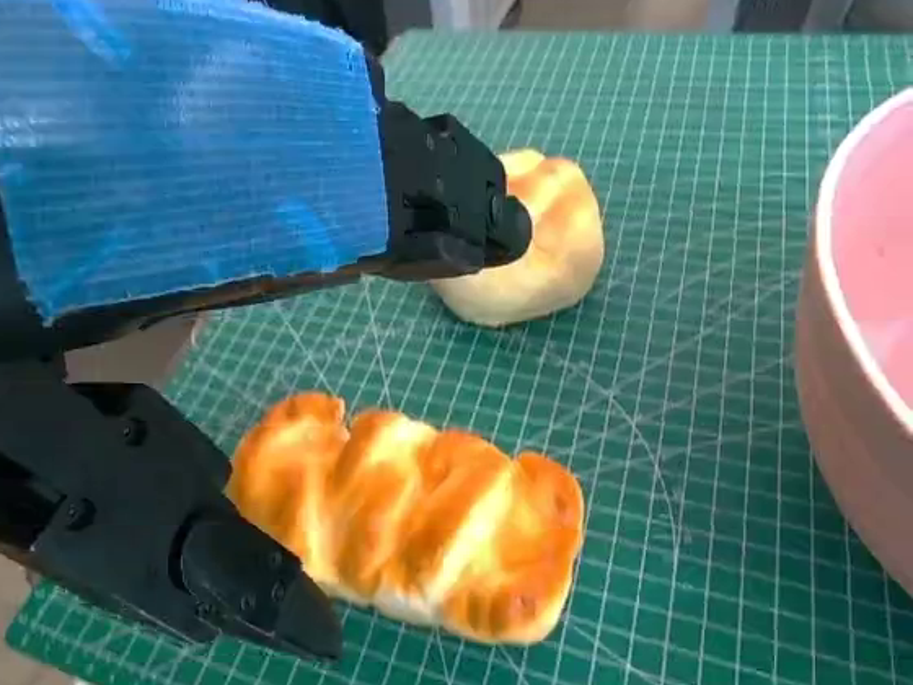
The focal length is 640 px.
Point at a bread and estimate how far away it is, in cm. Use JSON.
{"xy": [408, 516], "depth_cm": 18.2}
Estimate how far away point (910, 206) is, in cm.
19.9
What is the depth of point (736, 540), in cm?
20.4
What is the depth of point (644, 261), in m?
0.283
